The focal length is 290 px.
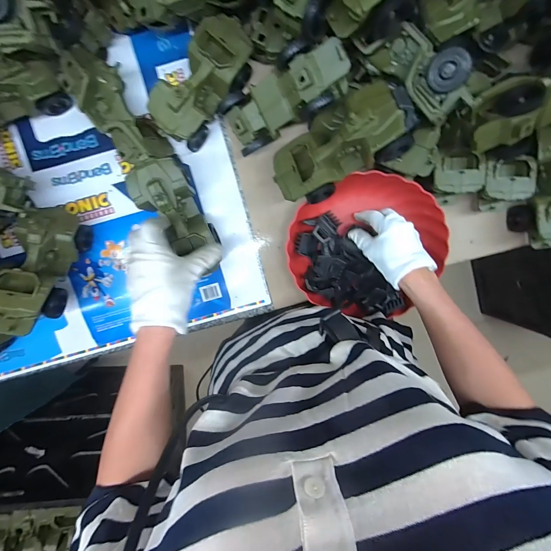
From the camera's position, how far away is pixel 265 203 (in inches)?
20.57

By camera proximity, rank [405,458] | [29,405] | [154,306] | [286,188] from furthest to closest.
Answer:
[29,405] → [286,188] → [154,306] → [405,458]

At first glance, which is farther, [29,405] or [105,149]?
[29,405]

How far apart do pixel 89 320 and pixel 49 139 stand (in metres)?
0.310

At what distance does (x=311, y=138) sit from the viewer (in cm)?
40.1

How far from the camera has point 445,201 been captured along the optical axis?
0.478 meters

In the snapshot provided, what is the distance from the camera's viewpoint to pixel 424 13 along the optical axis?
1.224 feet

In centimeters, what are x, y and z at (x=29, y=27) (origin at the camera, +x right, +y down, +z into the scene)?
(-29.2, -29.4, 34.9)

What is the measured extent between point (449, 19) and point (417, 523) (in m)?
0.510

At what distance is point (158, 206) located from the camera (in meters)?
0.412

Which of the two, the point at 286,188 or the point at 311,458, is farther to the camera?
the point at 286,188

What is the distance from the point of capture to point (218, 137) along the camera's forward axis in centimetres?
48.6

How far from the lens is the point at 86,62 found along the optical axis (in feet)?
1.336

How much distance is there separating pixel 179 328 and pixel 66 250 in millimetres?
248

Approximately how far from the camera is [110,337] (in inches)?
20.99

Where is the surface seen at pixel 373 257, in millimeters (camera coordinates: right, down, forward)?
(144, -26, 432)

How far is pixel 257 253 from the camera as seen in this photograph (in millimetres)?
519

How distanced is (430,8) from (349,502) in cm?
52.6

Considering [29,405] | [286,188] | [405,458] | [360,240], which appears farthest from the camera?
[29,405]

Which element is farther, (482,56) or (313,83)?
(482,56)

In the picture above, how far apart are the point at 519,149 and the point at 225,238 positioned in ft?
1.484

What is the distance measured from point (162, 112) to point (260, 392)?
1.300 feet

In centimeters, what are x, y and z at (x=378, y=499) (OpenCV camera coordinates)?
(6.0, 13.1, 17.1)
